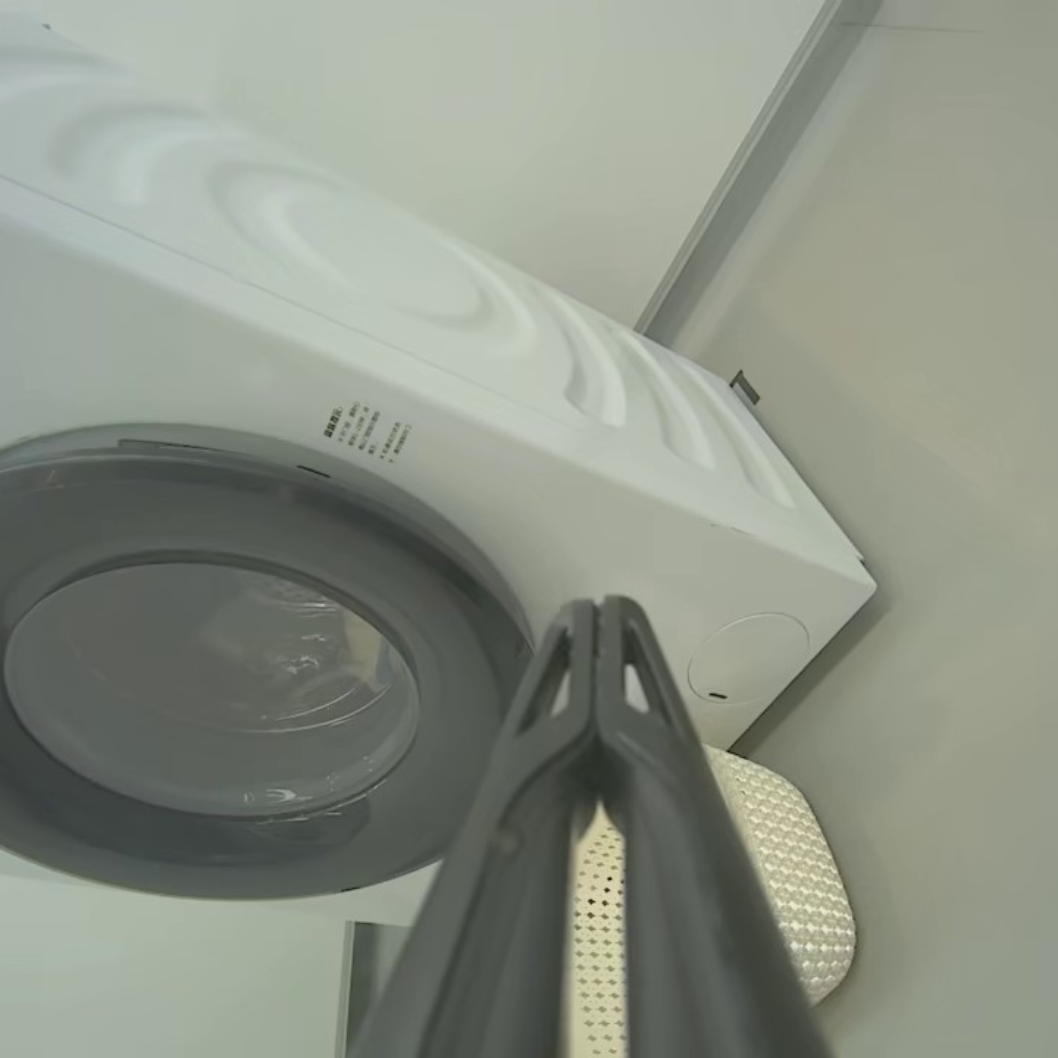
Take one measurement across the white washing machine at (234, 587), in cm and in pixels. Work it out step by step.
Physical size ≈ 62.5 cm
Opposite edges: (195, 896), (290, 153)
Size in pixels = √((290 - 195)² + (896 - 153)²) = 749 px
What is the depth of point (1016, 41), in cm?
74.5
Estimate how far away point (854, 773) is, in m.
0.589
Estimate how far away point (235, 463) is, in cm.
39.8
